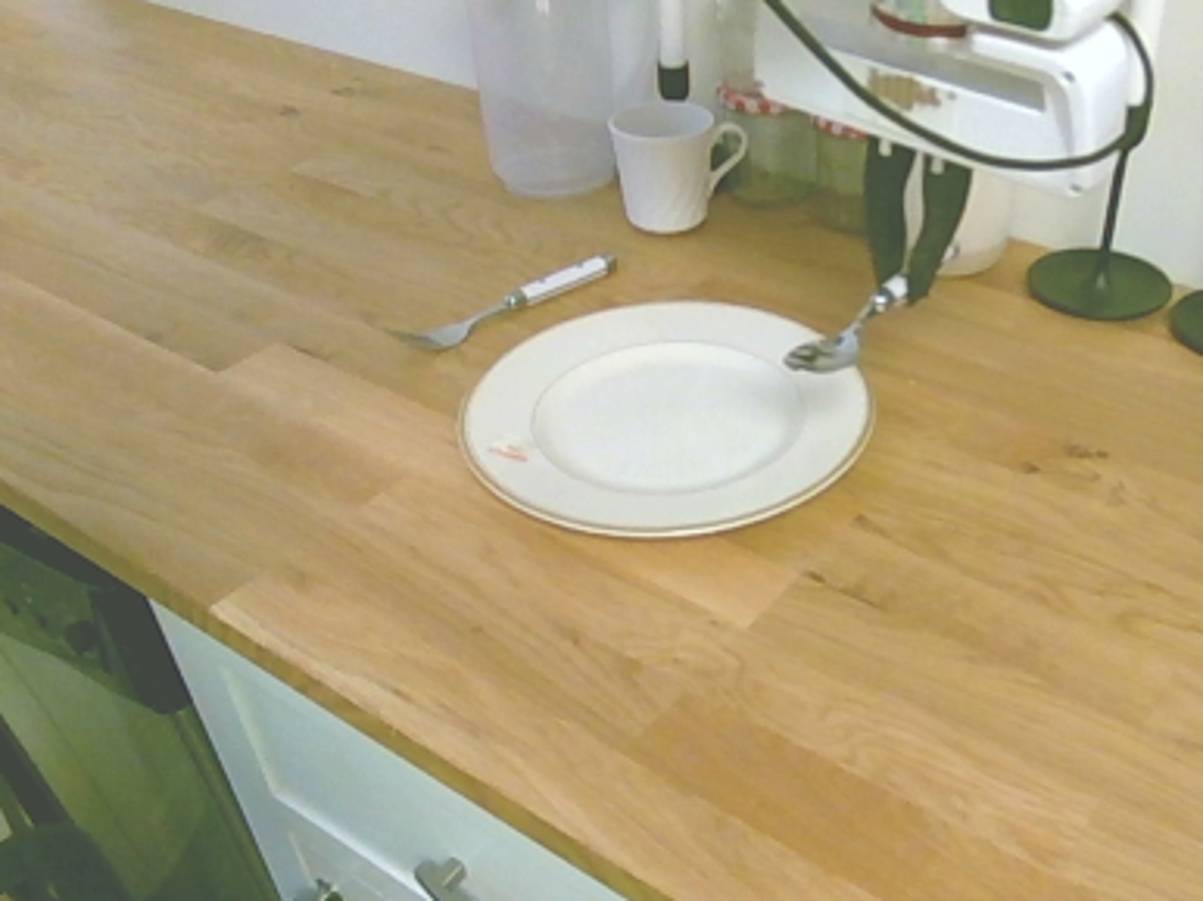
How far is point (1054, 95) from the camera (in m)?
0.565
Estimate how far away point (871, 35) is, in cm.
61.0
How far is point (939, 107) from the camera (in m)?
0.606
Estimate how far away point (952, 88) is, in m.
0.596
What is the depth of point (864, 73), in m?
0.621
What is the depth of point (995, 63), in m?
0.577
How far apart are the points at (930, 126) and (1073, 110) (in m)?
0.080
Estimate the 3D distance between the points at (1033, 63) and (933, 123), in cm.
6.4
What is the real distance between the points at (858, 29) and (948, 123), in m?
0.065
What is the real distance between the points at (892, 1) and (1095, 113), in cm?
10.5
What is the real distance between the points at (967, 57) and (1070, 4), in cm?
7.0
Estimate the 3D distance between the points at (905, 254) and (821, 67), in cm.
10.9
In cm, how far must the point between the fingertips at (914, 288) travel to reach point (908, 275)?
1.1
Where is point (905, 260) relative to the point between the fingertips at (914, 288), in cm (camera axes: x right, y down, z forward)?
-0.7, -1.2, -2.0
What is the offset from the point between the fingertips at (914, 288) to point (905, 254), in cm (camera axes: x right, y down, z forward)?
-0.8, -1.5, -2.3
